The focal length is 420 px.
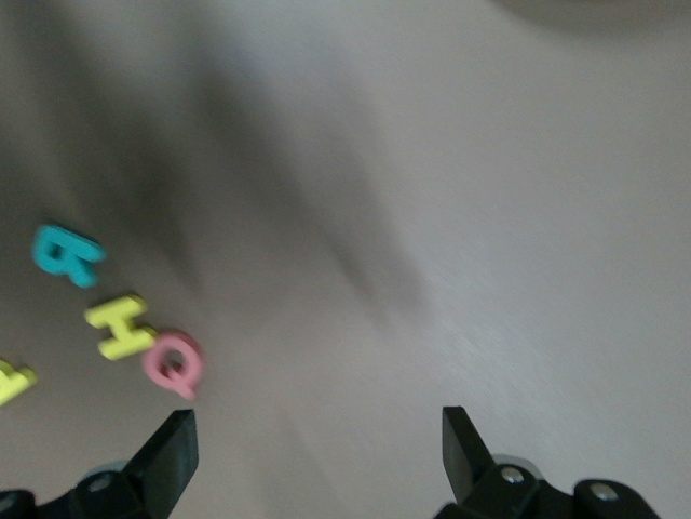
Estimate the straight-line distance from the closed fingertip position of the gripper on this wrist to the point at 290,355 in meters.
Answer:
0.085

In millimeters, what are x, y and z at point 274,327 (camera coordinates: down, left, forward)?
(38, 43, 244)

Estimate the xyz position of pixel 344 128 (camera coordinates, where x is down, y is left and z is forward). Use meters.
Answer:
(-0.073, 0.002, 0.228)

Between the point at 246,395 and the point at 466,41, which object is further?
the point at 246,395

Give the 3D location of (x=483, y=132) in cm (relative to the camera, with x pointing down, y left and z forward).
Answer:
(-7.0, -7.3, 22.6)

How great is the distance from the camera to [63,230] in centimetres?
23.7

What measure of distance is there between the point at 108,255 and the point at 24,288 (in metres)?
0.057

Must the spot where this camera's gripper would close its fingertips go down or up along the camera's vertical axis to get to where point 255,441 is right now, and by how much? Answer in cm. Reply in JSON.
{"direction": "down", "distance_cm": 5.0}

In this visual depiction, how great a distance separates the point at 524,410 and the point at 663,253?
118 millimetres

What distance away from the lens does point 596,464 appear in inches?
9.73

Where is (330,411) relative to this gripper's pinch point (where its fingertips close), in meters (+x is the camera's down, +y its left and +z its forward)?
(0.030, -0.001, 0.085)

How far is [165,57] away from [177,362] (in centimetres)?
17.3

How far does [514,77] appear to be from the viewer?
22.1cm

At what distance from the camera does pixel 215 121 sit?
230 millimetres

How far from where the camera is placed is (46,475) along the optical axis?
0.263 metres

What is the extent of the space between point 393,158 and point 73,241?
18.5 centimetres

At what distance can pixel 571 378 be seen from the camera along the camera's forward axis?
0.241 metres

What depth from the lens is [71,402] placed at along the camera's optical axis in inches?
10.06

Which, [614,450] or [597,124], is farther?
[614,450]

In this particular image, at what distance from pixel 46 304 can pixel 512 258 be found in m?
0.274

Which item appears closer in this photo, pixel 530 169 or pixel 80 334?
pixel 530 169

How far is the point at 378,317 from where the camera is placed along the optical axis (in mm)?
241

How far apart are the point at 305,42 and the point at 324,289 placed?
0.442ft

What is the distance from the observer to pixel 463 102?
22.4cm

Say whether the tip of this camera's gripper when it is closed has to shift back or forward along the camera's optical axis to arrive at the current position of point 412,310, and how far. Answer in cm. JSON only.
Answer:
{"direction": "forward", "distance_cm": 7.6}
